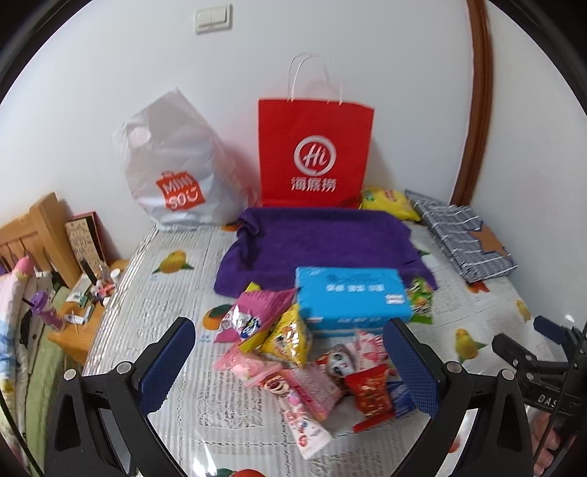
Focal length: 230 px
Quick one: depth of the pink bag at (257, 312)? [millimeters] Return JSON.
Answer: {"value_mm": 254}
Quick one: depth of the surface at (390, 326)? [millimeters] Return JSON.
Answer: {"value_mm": 100}
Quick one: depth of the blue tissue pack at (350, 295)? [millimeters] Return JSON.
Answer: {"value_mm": 273}
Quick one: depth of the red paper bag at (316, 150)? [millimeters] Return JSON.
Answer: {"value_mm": 414}
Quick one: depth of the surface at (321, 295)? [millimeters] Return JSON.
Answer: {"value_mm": 273}
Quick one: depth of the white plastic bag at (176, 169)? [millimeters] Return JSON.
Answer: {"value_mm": 359}
